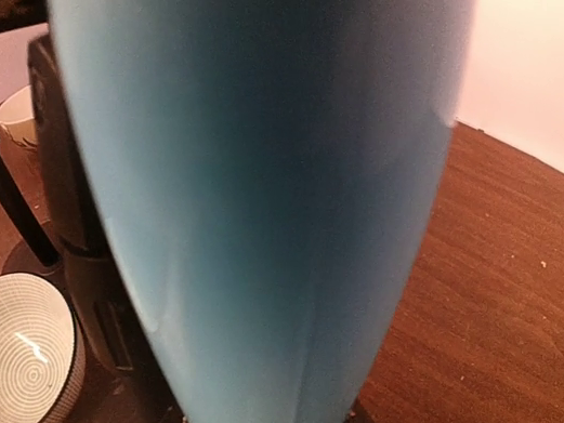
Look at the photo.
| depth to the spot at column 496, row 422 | 177 mm |
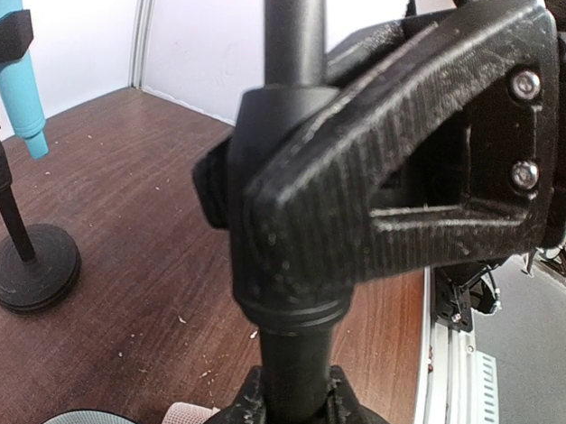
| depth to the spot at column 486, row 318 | 365 mm |
